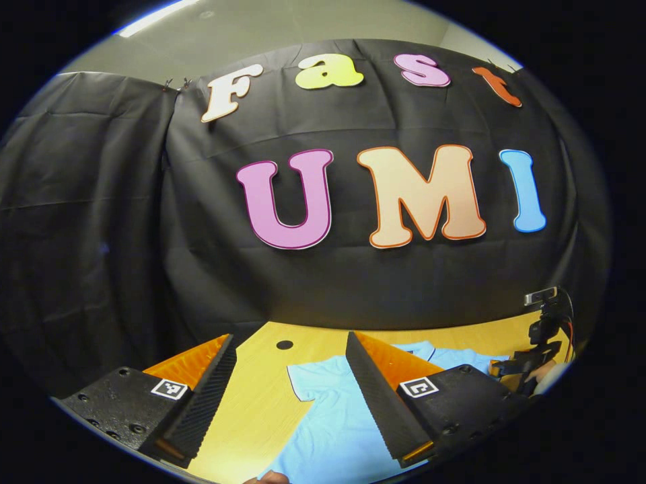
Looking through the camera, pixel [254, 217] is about 625 mm away.
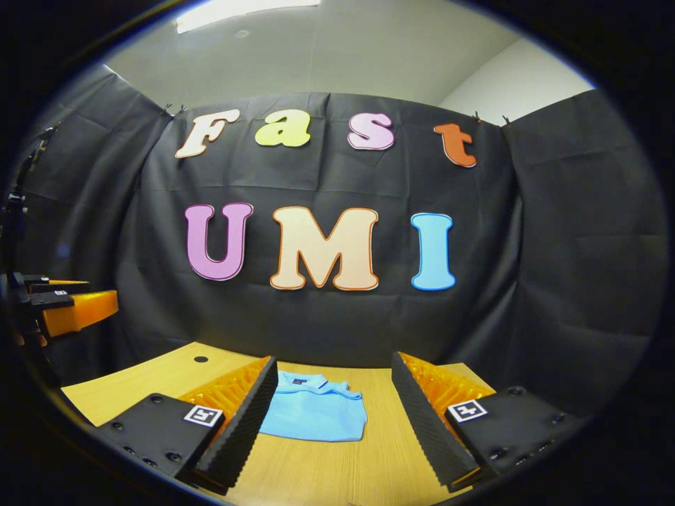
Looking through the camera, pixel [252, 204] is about 745 mm away.
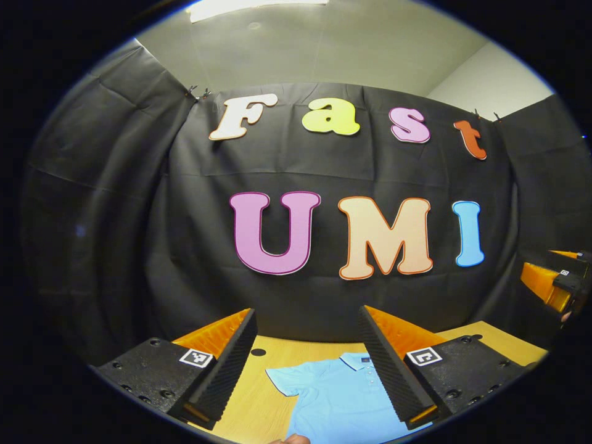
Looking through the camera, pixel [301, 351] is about 547 mm away.
